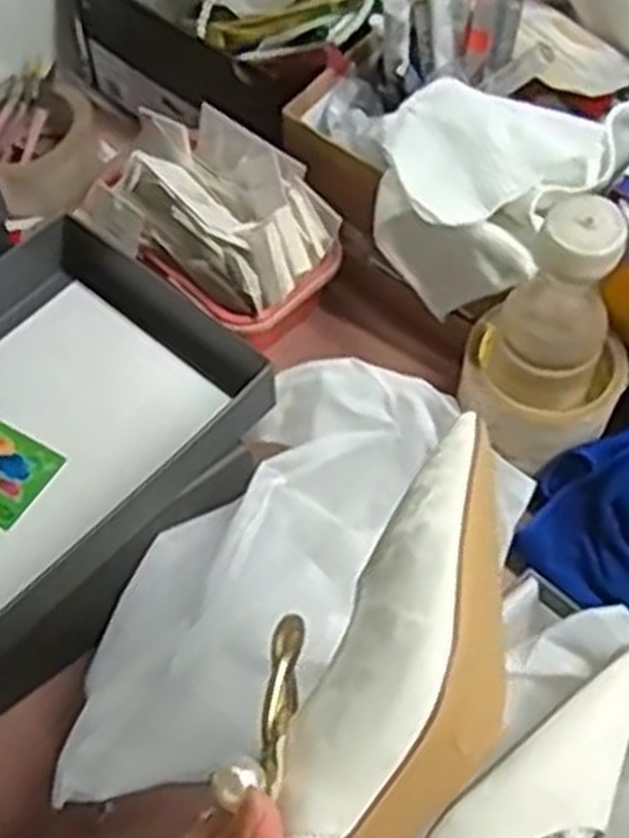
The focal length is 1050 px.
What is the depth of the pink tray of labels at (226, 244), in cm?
66.4
